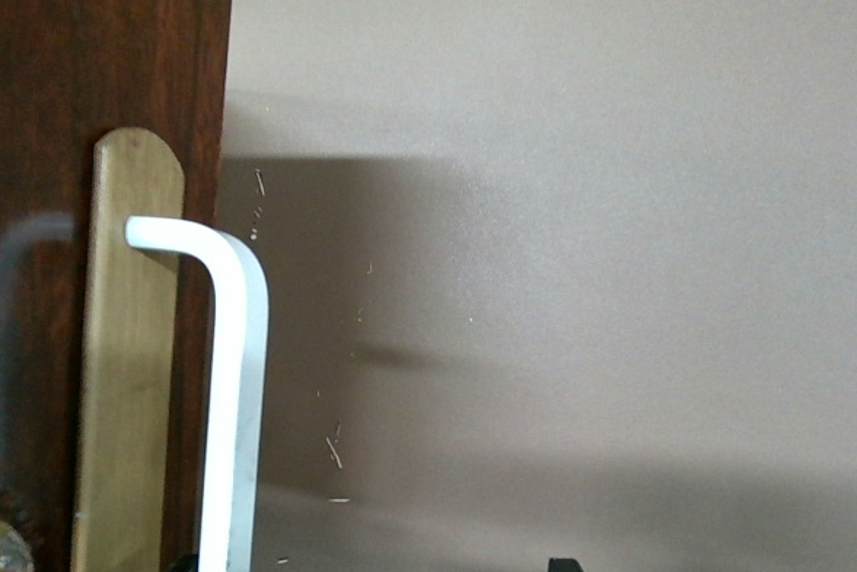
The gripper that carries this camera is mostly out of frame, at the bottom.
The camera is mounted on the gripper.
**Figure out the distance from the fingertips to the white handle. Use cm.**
9.0 centimeters

